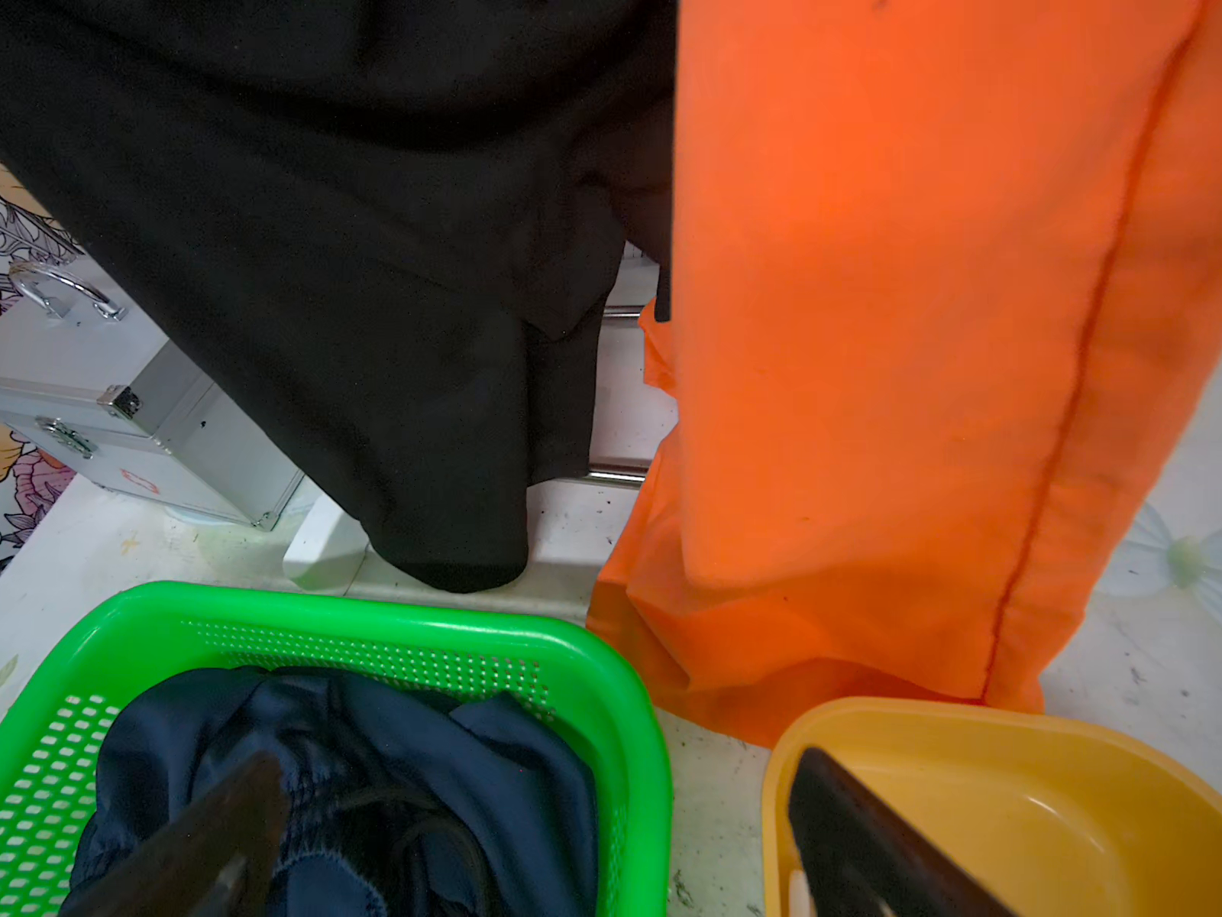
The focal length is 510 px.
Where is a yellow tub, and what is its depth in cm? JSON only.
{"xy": [1060, 810], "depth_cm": 23.2}
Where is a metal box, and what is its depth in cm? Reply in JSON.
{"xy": [72, 371], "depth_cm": 37.0}
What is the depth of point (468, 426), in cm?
26.5
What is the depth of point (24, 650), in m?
0.46
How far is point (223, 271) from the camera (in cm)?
19.1
